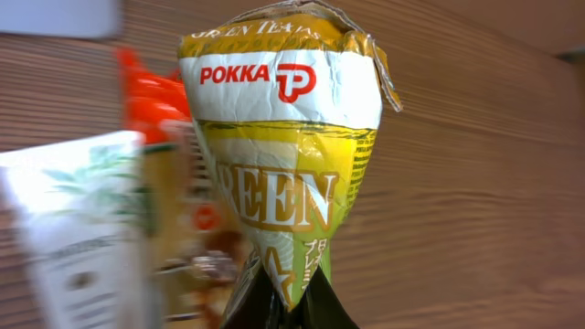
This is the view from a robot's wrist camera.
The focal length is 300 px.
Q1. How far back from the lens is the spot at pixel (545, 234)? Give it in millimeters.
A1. 403 mm

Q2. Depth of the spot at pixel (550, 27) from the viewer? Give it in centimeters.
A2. 48.3 cm

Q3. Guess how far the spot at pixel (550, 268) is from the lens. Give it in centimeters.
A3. 39.4 cm

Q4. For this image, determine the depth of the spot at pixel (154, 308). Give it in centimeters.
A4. 16.7 cm

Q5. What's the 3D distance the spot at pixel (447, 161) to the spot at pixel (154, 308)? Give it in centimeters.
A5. 32.9 cm

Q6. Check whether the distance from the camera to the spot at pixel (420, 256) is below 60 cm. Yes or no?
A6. yes

